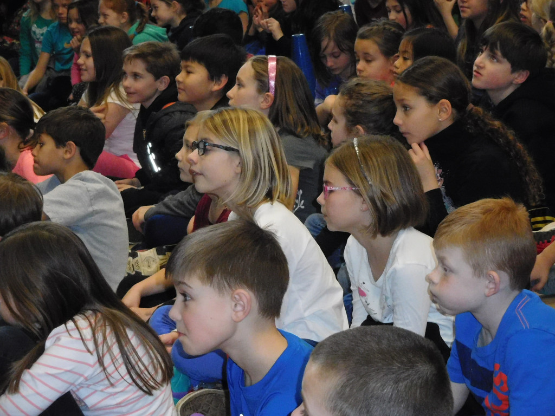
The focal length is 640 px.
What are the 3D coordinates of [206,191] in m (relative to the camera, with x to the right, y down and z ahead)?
(-0.26, -0.06, 2.34)

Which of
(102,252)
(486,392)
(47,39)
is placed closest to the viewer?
(486,392)

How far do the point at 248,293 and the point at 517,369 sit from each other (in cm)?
62

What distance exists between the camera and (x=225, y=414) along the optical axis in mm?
2021

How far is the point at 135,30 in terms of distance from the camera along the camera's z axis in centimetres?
496

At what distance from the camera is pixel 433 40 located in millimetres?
3211

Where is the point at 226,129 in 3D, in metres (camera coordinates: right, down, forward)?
(-0.18, -0.28, 2.30)

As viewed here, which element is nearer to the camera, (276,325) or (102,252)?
(276,325)

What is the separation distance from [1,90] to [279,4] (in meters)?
2.38

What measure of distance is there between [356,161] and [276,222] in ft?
1.05

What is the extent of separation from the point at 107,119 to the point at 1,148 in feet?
2.71

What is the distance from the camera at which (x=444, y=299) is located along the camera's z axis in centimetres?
156

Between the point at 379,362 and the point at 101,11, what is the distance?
14.8 ft

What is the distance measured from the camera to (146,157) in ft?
12.0

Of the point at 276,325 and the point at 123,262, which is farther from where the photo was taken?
the point at 123,262

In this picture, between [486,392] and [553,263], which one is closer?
[486,392]

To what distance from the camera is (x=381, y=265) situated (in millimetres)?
2031

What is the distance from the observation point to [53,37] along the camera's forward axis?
5613 millimetres

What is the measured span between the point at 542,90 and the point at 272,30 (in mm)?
2297

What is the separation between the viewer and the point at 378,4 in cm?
446

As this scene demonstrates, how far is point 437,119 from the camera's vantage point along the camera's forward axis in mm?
2432

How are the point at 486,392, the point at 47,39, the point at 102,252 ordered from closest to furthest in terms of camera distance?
the point at 486,392, the point at 102,252, the point at 47,39

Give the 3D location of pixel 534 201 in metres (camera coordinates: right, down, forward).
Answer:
(0.92, -0.02, 2.29)
